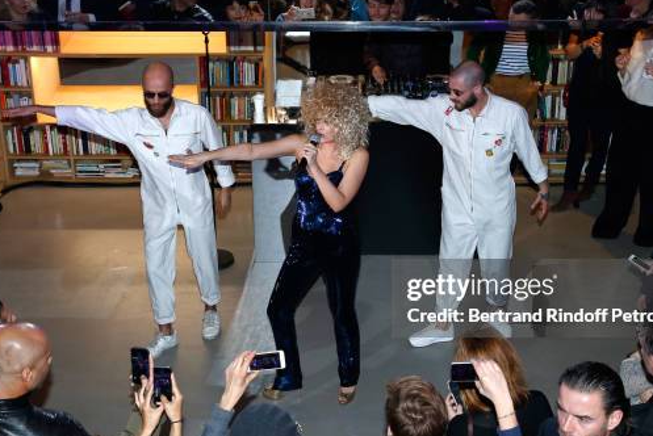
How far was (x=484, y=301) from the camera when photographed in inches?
222

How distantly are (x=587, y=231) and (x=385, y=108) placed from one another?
2.20 m

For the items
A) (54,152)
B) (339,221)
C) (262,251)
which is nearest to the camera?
(339,221)

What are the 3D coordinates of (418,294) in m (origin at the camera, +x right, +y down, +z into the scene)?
(0.57, 0.47, 5.79)

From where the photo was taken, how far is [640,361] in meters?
3.74

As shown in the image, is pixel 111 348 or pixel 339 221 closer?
pixel 339 221

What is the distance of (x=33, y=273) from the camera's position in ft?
20.2

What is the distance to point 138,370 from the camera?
3.14 meters

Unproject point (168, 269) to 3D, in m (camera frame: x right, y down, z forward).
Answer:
(-0.86, 0.28, 5.12)

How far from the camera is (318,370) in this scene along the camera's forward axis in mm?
5067

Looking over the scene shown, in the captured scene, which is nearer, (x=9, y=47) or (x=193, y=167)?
(x=193, y=167)

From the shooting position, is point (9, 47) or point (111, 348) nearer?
point (111, 348)

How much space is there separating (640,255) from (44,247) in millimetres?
4074

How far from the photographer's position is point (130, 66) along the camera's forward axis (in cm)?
810

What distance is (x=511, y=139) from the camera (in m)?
4.95

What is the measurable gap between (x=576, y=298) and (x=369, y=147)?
159cm

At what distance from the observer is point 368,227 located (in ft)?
20.5

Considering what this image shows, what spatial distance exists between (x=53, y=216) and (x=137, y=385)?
416 centimetres

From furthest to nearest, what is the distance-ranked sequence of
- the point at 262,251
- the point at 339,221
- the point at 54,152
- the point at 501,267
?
the point at 54,152 → the point at 262,251 → the point at 501,267 → the point at 339,221

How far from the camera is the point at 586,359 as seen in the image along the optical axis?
16.8 feet

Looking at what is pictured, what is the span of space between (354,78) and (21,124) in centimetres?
286

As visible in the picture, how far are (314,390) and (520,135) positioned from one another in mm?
1714

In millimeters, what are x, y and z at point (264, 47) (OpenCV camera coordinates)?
(-469, -1292, 7113)
